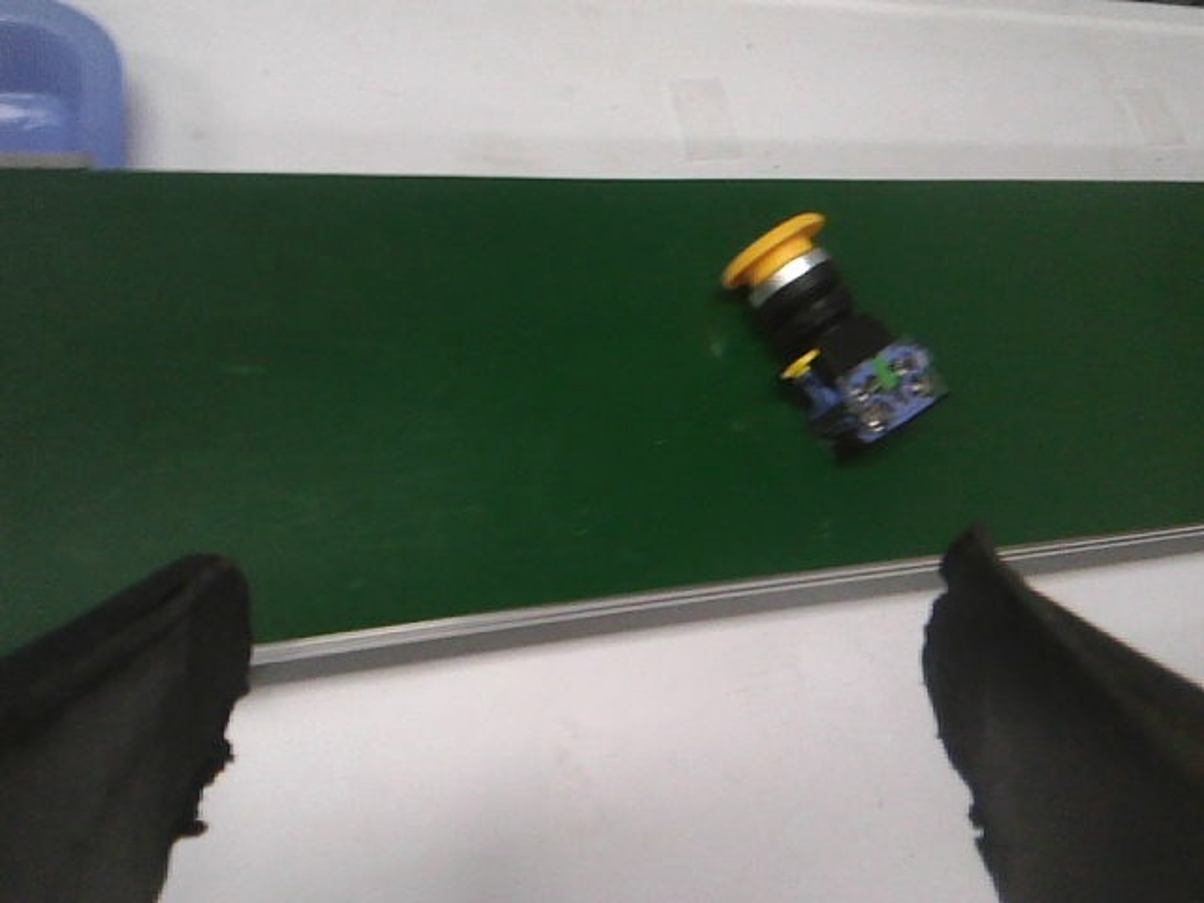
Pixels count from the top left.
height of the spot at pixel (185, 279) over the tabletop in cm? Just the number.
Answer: 6.7
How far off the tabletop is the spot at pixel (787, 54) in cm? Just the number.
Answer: 0.0
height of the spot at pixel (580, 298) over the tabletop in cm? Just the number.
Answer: 6.4
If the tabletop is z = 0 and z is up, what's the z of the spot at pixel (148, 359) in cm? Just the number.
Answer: 6.7
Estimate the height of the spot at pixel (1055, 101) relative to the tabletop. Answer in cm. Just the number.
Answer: 0.0
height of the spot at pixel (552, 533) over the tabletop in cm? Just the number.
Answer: 6.4
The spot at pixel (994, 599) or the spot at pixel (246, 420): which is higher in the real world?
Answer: spot at pixel (994, 599)
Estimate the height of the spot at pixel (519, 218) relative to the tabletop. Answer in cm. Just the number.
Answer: 6.6
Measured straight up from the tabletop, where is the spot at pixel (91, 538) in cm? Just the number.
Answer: 6.6
